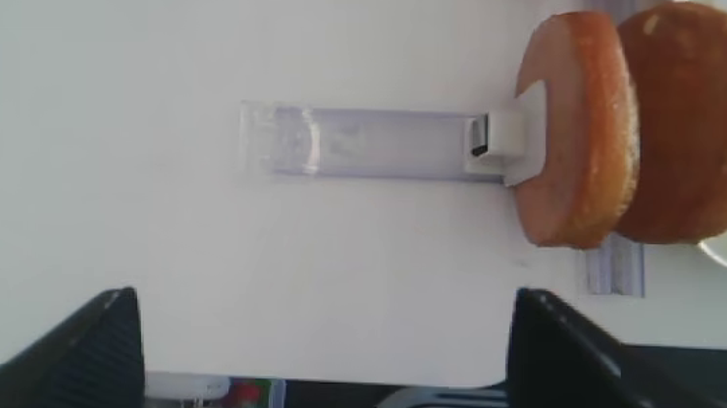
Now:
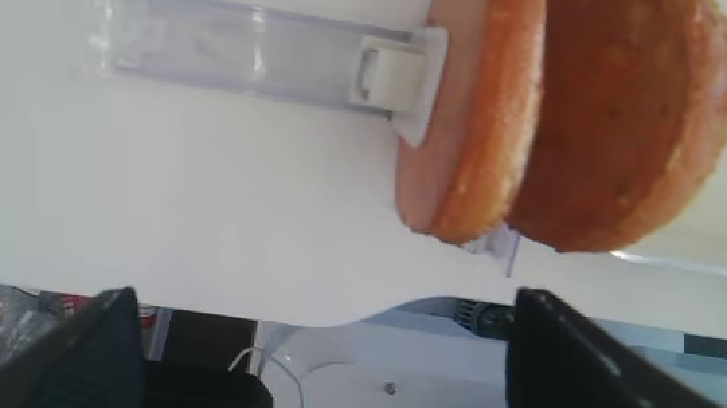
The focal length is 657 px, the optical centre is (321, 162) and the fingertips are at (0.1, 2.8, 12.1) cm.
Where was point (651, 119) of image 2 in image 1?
[723, 100]
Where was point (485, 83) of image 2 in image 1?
[591, 84]
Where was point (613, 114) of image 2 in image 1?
[693, 111]
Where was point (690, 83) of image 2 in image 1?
out of view
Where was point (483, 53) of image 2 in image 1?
[581, 67]
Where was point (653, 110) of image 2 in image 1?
[723, 93]
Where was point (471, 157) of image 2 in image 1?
[595, 142]
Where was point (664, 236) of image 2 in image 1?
out of view
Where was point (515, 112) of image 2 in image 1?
[619, 100]
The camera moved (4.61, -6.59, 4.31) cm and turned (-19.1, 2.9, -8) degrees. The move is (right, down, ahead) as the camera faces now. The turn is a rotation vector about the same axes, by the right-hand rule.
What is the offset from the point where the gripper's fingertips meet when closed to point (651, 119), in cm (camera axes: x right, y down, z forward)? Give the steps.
Same point in image 1: (723, 100)
Lens distortion: small
Corrected for the turn = (723, 100) rotated by (19.1, -2.9, 8) degrees = (727, -71)
Disparity in y = -71 - 119 = -190 px
Pixels from centre = -71 - 162 = -233 px
Depth = (focal length * move down - pixels from centre * move ahead) / disparity = (657 * (-6.59) - (-233) * 4.31) / (-190) = (-4329.63 - (-1004.23)) / (-190) = -3325.4 / (-190) = 17.5 cm
Right of the camera = (x - centre x) * depth / focal length = (651 - 321) * 17.5 / 657 = 8.8 cm
Down from the camera = (y - centre y) * depth / focal length = (119 - 162) * 17.5 / 657 = -1.1 cm
Offset = (right, down, depth) - fingertips = (8.8, -1.1, 17.5) - (0.1, 2.8, 12.1) = (8.7, -3.9, 5.4) cm
Is that point where the fingertips would close? no
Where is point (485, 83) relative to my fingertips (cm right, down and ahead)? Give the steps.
Same point in image 1: (591, 84)
Lens distortion: small
Corrected for the turn = (591, 84) rotated by (19.1, -2.9, 8) degrees = (600, -110)
Disparity in y = -110 - 83 = -193 px
Pixels from centre = -110 - 162 = -272 px
Depth = (focal length * move down - pixels from centre * move ahead) / disparity = (657 * (-6.59) - (-272) * 4.31) / (-193) = (-4329.63 - (-1172.32)) / (-193) = -3157.31 / (-193) = 16.4 cm
Right of the camera = (x - centre x) * depth / focal length = (485 - 321) * 16.4 / 657 = 4.1 cm
Down from the camera = (y - centre y) * depth / focal length = (83 - 162) * 16.4 / 657 = -2.0 cm
Offset = (right, down, depth) - fingertips = (4.1, -2.0, 16.4) - (0.1, 2.8, 12.1) = (4.0, -4.8, 4.3) cm
Is that point where the fingertips would close? no
